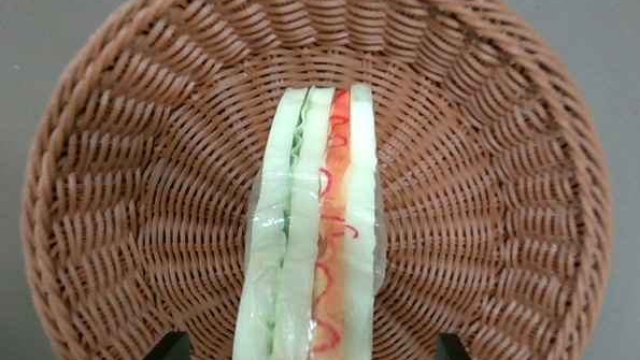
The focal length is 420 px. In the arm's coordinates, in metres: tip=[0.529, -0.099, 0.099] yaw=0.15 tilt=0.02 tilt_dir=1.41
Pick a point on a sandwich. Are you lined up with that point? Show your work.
Sandwich: at (312, 277)
Spot straight below the gripper: (316, 340)
Offset right in the picture ≈ 0.000 m
Offset up in the picture ≈ 0.028 m
Picture right, in the arm's axes = (cos(yaw), sin(yaw)) = (cos(0.15), sin(0.15)) = (0.989, 0.149)
Picture up, in the arm's axes = (-sin(yaw), cos(yaw)) = (-0.149, 0.989)
Move = offset right × picture right + offset up × picture up = 0.000 × (0.989, 0.149) + 0.028 × (-0.149, 0.989) = (-0.004, 0.028) m
Goal = tip + move = (0.529, -0.099) + (-0.004, 0.028) = (0.525, -0.071) m
Length of the move = √((-0.004)² + 0.028²) = 0.028 m
Lined up (within 0.02 m)? 0.028 ≥ 0.02, so no
